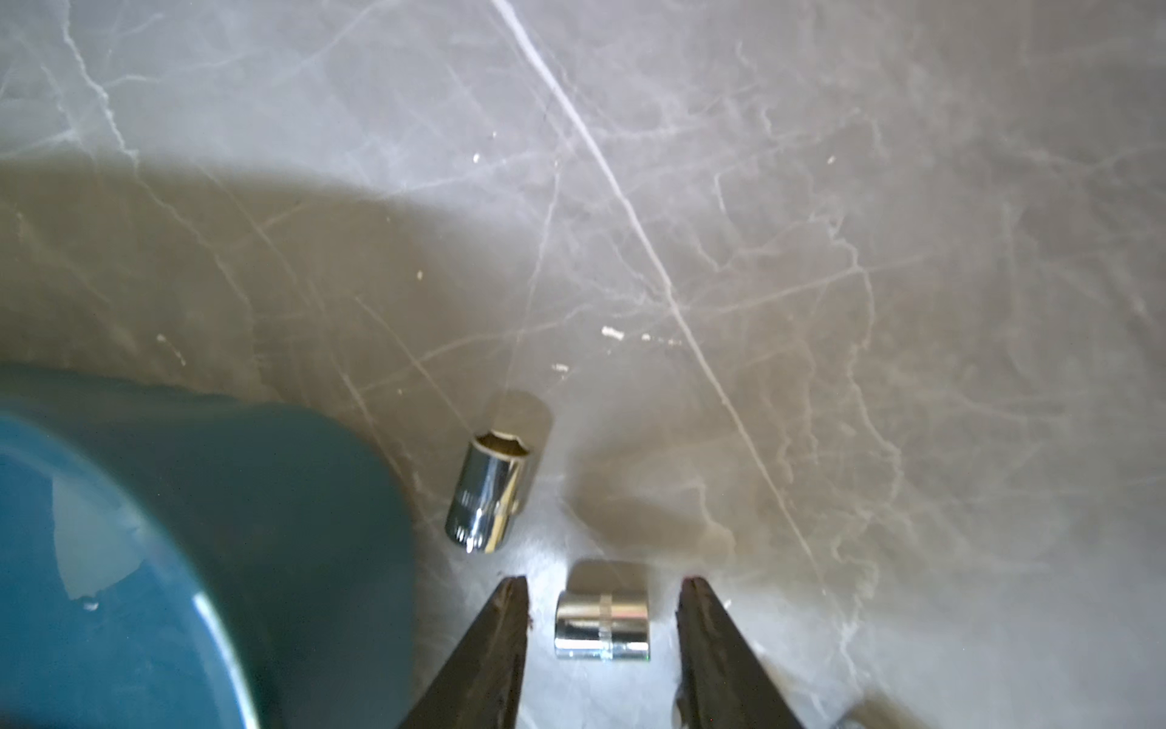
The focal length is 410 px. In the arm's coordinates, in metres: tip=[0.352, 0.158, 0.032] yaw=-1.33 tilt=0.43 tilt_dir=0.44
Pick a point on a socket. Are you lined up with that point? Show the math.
Socket: at (603, 625)
Where the gripper would land: (600, 545)
Gap right in the picture ≈ 0.002 m
Gap up in the picture ≈ -0.018 m
Picture right, in the arm's axes = (cos(yaw), sin(yaw)) = (cos(-1.33), sin(-1.33)) = (0.238, -0.971)
Picture up, in the arm's axes = (-sin(yaw), cos(yaw)) = (0.971, 0.238)
Move = gap right * picture right + gap up * picture up = 0.002 * (0.238, -0.971) + (-0.018) * (0.971, 0.238) = (-0.017, -0.006) m
New position = tip + move = (0.352, 0.158) + (-0.017, -0.006) = (0.335, 0.152) m
Distance to move = sqrt((-0.017)^2 + (-0.006)^2) = 0.018 m
Lined up (within 0.02 m)? 0.018 < 0.02, so yes
